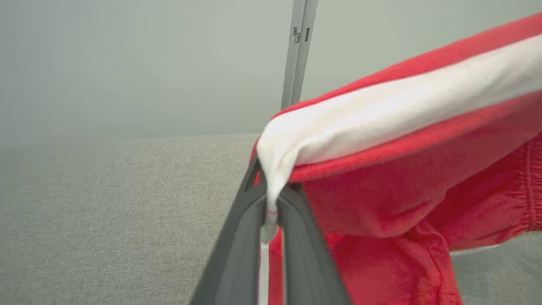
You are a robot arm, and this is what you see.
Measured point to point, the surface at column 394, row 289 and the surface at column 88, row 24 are 67.9 cm apart.
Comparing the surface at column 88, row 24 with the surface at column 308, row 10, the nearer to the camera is the surface at column 88, row 24.
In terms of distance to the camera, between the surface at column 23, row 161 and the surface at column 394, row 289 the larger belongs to the surface at column 23, row 161.
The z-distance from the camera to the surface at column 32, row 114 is 52.6 cm.
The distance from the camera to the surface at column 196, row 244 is 21.1 cm.
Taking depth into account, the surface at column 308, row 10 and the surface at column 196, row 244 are 59.9 cm apart.
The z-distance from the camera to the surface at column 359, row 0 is 59.3 cm.
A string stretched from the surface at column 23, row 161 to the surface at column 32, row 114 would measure 37.2 cm.
